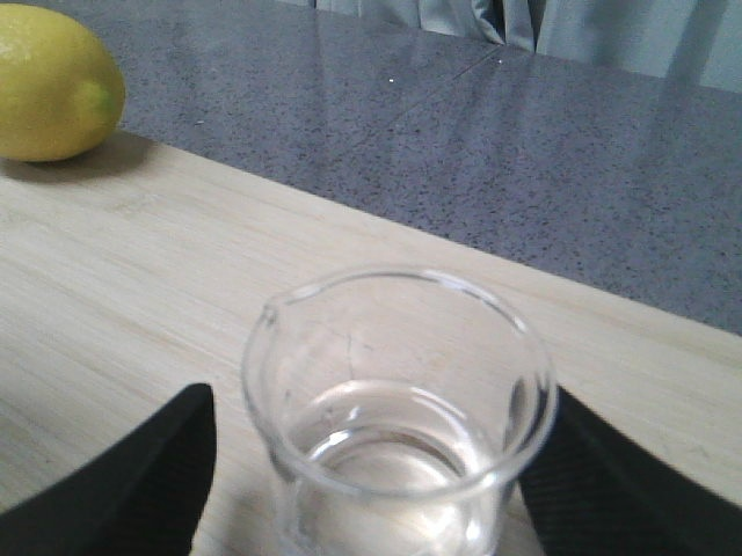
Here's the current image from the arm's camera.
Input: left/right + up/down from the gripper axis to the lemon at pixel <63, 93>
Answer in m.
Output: 0.121 m to the left; 0.055 m up.
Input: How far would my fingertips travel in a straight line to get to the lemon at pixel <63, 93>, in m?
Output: Roughly 0.191 m.
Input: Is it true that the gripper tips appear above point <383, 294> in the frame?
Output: No.
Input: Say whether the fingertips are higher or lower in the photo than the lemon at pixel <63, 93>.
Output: Lower.
